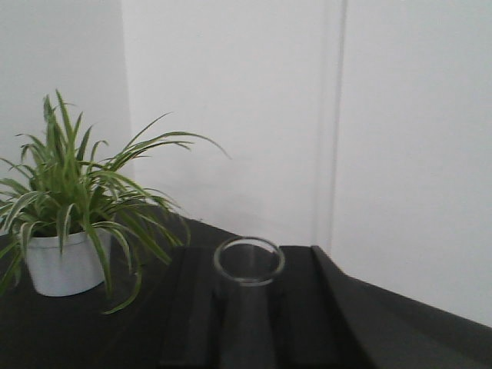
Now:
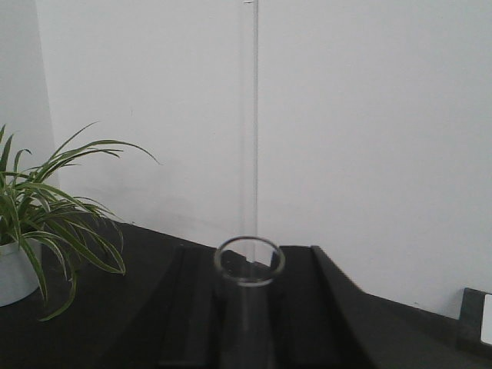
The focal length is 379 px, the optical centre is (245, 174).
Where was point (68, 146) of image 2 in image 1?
[142, 137]
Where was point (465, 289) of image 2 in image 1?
out of view
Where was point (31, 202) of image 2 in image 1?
[104, 192]
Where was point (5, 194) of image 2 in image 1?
[80, 182]
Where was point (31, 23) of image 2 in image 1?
[112, 16]
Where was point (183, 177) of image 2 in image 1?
[253, 173]
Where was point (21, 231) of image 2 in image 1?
[91, 221]
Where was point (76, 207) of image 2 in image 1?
[146, 199]
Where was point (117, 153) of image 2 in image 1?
[188, 145]
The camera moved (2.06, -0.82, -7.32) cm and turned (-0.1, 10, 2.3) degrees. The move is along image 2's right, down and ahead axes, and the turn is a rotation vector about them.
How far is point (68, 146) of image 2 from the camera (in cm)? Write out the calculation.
Same point in image 1: (142, 137)
Lens distortion: small
Corrected for the turn = (142, 137) rotated by (0.1, -10, -2.3) degrees = (65, 140)
Parallax in y = 140 - 146 = -6 px, too small to triangulate
Estimated depth ≈ 121.5 cm
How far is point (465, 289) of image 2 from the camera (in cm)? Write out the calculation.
Same point in image 1: out of view, so can't triangulate
Estimated depth ≈ 68.3 cm
